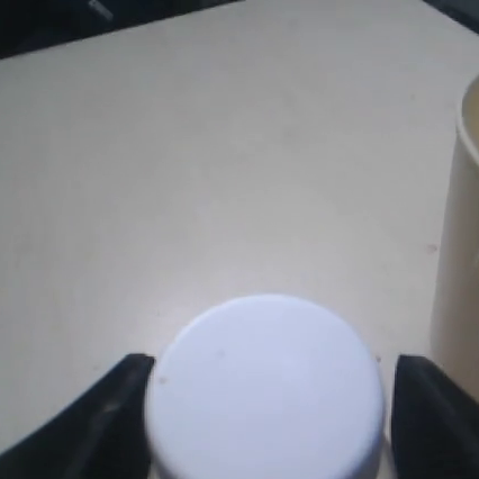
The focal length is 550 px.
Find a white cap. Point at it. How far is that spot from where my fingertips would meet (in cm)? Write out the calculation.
Where the fingertips would meet: at (277, 393), depth ≈ 12.0 cm
White cap: at (265, 399), depth ≈ 9.2 cm
Forward = object depth - fingertip depth = 9.2 - 12.0 = -2.8 cm
Right of the fingertips ≈ -0.2 cm
Down from the fingertips ≈ -0.6 cm
Total distance = sqrt(forward^2 + right^2 + down^2) = sqrt((-2.8)^2 + (-0.2)^2 + (-0.6)^2) = 2.9 cm
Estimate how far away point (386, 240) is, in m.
0.353
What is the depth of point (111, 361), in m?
0.304
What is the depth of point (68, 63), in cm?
55.5
